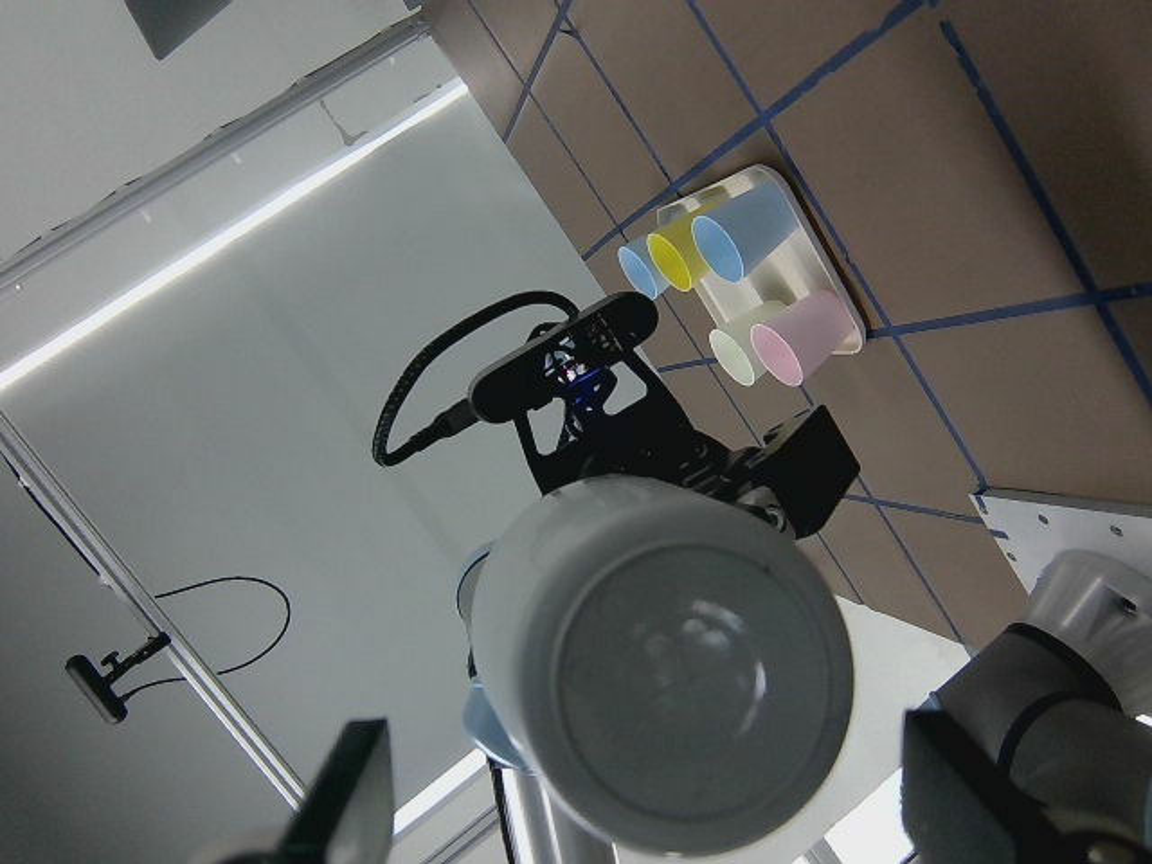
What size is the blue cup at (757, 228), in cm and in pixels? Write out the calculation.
Physical span ≈ 10.1 cm
Edge pixels: (703, 256), (793, 211)
Span in the image = √((793 - 703)² + (256 - 211)²) = 101 px
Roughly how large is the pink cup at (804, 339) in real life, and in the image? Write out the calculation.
Physical span ≈ 10.0 cm
Edge pixels: (764, 363), (848, 314)
Span in the image = √((848 - 764)² + (363 - 314)²) = 97 px
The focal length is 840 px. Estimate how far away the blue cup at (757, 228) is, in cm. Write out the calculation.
Distance = focal length × physical span / span in the image = 840 × 10.1 / 101 = 84.0 cm
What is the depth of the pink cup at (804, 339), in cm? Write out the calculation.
Distance = focal length × physical span / span in the image = 840 × 10.0 / 97 = 86.6 cm
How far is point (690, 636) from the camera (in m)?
0.14
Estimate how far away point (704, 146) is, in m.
0.90
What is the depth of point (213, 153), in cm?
132.8
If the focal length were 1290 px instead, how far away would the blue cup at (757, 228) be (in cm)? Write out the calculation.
Distance = focal length × physical span / span in the image = 1290 × 10.1 / 101 = 129.0 cm
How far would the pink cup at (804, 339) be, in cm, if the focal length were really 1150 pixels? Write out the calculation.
Distance = focal length × physical span / span in the image = 1150 × 10.0 / 97 = 118.6 cm
